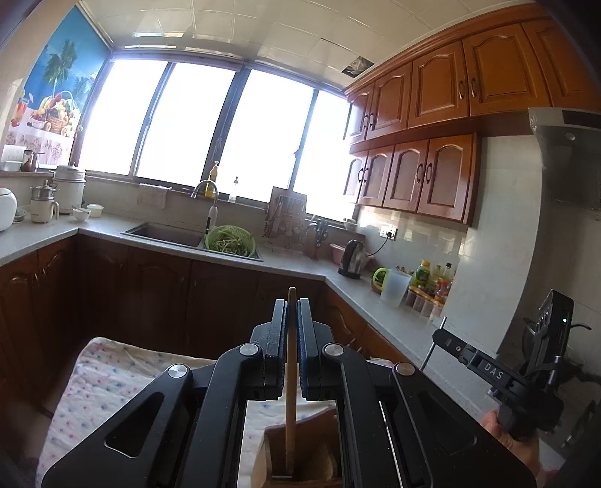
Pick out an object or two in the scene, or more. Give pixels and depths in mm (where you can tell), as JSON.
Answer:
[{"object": "wooden holder box", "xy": [301, 458]}, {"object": "floral cloth", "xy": [113, 383], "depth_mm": 281}, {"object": "wooden utensil handle", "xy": [291, 394]}, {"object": "sink", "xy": [165, 233], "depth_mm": 1358}, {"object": "U-shaped kitchen counter", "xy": [293, 263]}]

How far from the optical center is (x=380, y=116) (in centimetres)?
123.9

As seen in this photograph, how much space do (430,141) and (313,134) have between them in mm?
1110

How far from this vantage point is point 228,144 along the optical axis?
1.678m

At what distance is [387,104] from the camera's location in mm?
1166

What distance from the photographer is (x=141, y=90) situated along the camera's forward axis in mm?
1339

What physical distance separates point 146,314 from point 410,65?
6.948 ft

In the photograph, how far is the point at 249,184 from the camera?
1.774 meters

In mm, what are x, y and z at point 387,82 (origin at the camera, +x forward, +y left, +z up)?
(1162, -663, 1103)

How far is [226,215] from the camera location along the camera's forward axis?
5.249 feet

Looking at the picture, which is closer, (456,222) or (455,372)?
(455,372)

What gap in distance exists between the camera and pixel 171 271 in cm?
105.6

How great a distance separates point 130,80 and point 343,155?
81.76 inches

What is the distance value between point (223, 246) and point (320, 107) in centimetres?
149.2

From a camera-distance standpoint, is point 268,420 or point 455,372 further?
point 455,372

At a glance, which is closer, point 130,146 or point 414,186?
point 414,186

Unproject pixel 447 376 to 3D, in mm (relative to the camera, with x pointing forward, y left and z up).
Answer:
(467, -452, -370)

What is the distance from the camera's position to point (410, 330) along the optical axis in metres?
0.752
